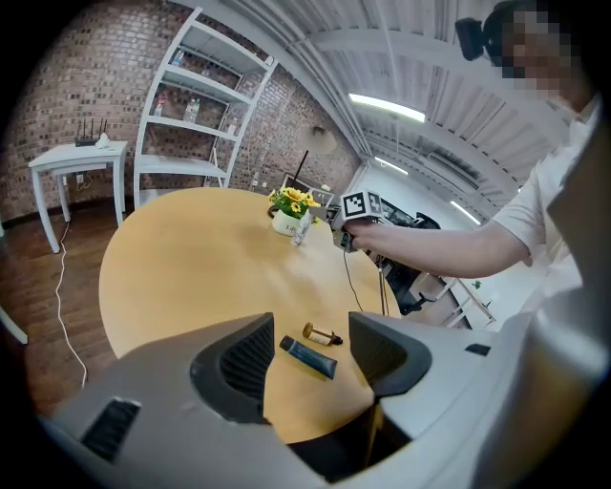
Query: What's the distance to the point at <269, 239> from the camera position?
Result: Maybe 1.6 ft.
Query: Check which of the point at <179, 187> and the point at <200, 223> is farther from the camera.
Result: The point at <179, 187> is further.
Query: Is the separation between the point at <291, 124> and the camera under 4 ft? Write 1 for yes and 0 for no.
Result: 0
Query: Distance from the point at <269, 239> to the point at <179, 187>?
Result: 6.8 ft or so.
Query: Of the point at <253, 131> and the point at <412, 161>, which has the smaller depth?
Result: The point at <253, 131> is in front.
